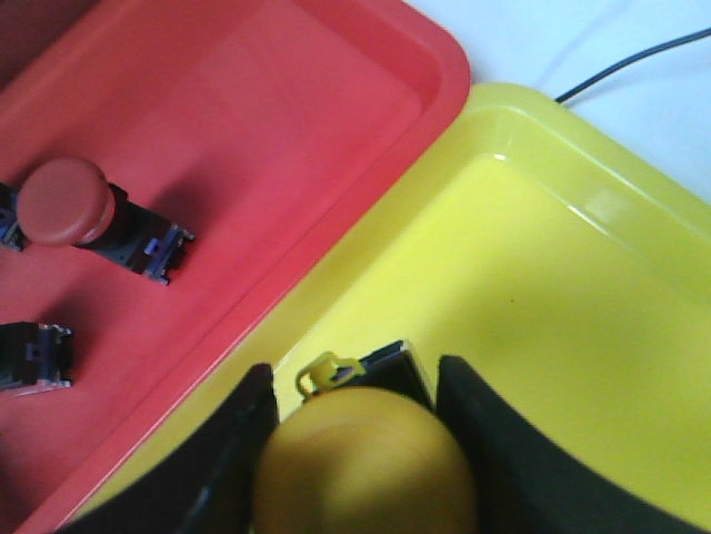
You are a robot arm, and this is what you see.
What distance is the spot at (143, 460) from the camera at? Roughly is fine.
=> 24 centimetres or so.
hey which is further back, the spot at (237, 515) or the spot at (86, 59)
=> Farther: the spot at (86, 59)
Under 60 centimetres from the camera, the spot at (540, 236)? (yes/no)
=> yes
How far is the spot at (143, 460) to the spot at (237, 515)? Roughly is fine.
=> Roughly 19 centimetres in a straight line.
